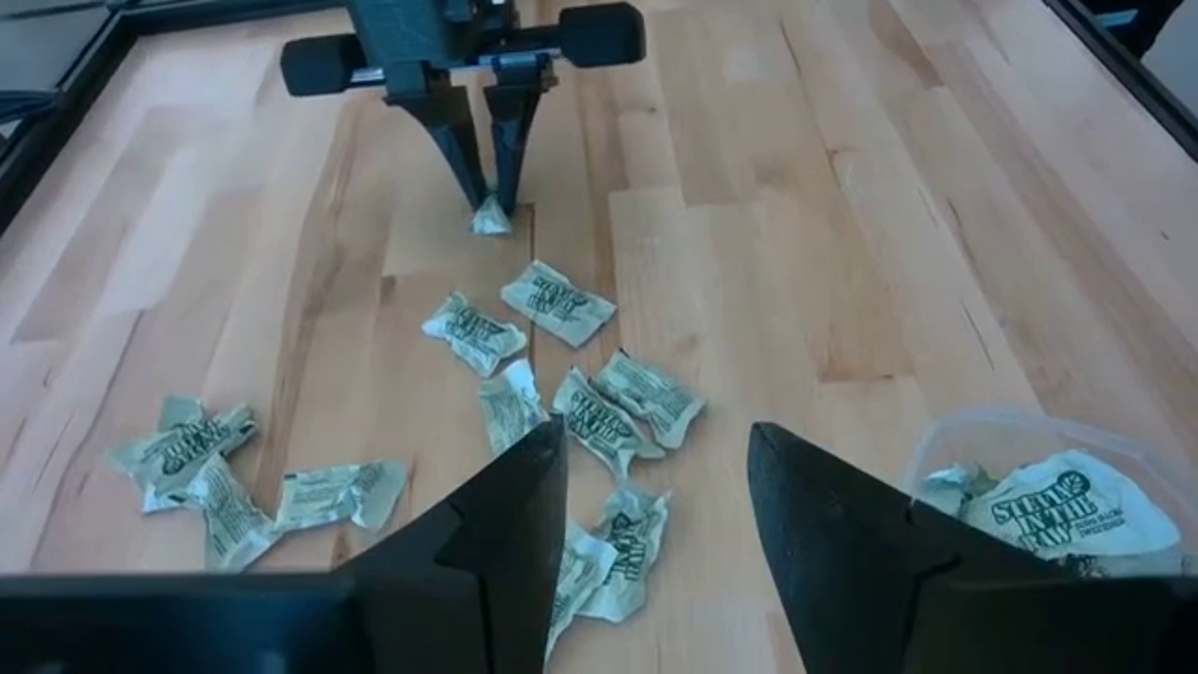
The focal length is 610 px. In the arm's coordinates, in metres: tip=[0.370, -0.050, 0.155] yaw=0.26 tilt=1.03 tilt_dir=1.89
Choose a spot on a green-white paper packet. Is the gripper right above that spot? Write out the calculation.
Green-white paper packet: at (483, 339)
Where the gripper would land: (667, 643)
Error right in the image ~ -0.083 m
Error up in the image ~ 0.136 m
Image right, in the arm's axes = (cos(yaw), sin(yaw)) = (cos(0.26), sin(0.26)) = (0.966, 0.257)
Image up, in the arm's axes = (-sin(yaw), cos(yaw)) = (-0.257, 0.966)
Move = error right * image right + error up * image up = -0.083 * (0.966, 0.257) + 0.136 * (-0.257, 0.966) = (-0.115, 0.110) m
New position = tip + move = (0.370, -0.050) + (-0.115, 0.110) = (0.255, 0.060) m
Length of the move = sqrt((-0.115)**2 + 0.110**2) = 0.159 m
Lined up (within 0.02 m)? 0.159 >= 0.02, so no
